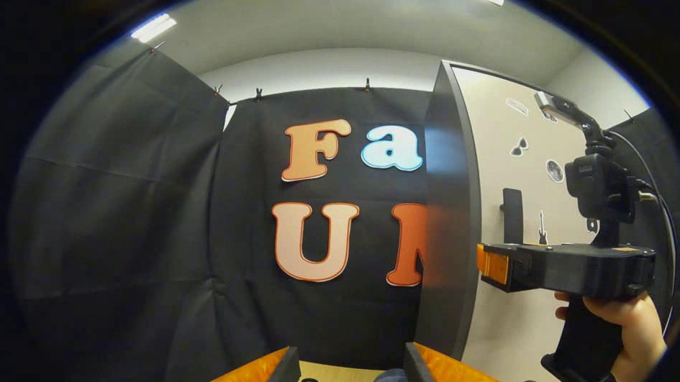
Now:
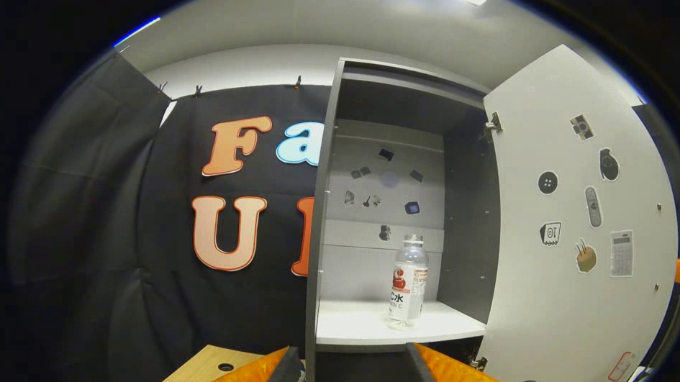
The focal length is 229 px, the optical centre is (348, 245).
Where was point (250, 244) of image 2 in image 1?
[341, 253]
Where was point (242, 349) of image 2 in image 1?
[326, 363]
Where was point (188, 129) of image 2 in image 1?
[256, 133]
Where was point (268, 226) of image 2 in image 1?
[360, 234]
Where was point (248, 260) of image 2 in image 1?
[339, 270]
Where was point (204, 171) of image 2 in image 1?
[284, 176]
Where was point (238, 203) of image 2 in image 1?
[327, 209]
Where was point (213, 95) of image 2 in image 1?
[276, 98]
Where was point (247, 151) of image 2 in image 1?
[329, 155]
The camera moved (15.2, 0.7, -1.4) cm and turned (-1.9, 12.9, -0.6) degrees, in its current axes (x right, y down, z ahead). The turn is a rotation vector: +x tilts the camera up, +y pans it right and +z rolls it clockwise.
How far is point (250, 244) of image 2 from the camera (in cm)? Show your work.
Same point in image 1: (341, 253)
Lens distortion: too large to triangulate
Estimated depth: about 74.8 cm
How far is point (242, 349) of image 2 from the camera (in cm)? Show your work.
Same point in image 1: (326, 363)
Lens distortion: too large to triangulate
Estimated depth: about 75.4 cm
